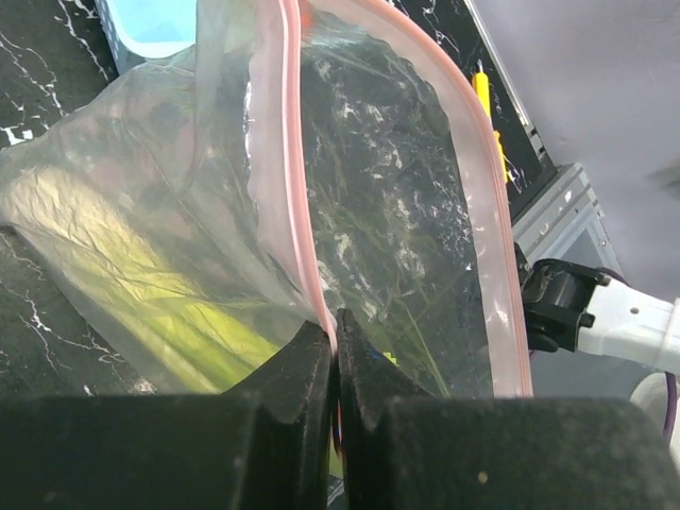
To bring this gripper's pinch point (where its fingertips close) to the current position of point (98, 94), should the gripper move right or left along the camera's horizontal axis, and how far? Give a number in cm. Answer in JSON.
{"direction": "left", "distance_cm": 19.3}

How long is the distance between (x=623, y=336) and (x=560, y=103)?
379 millimetres

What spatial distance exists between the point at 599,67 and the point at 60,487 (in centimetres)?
69.8

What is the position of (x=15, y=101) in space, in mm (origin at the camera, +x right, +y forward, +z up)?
(-243, 341, 115)

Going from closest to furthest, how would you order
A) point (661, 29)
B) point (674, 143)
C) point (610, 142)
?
1. point (661, 29)
2. point (674, 143)
3. point (610, 142)

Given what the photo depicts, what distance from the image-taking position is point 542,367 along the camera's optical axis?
2.056ft

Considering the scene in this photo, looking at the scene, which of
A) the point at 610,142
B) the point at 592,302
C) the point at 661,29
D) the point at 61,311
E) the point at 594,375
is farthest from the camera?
the point at 594,375

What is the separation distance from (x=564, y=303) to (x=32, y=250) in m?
0.455

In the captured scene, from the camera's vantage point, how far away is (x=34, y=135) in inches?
13.62

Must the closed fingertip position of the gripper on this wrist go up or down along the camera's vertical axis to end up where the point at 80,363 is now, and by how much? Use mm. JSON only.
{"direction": "down", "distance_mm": 65}

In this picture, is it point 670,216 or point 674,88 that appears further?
point 670,216

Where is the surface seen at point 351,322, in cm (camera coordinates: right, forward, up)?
(0.3, 12.4, -1.8)

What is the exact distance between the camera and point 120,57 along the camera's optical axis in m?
0.344

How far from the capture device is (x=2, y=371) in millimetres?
329

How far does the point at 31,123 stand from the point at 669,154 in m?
0.700

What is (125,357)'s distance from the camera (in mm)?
363

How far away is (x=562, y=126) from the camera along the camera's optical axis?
66.5 cm

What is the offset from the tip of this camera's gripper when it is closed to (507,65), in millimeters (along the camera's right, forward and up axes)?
(235, 487, 283)

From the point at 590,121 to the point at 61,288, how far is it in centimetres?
66.1

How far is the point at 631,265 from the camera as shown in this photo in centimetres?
72.6

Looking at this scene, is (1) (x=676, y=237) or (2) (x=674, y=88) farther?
(1) (x=676, y=237)

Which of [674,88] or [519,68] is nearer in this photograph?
[674,88]

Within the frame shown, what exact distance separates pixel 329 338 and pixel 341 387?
0.022 meters

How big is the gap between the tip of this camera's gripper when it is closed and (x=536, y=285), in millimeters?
361

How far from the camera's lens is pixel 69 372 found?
1.146 ft

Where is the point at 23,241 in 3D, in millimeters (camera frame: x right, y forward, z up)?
(-233, 336, 10)

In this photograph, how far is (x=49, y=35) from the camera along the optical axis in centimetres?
35.5
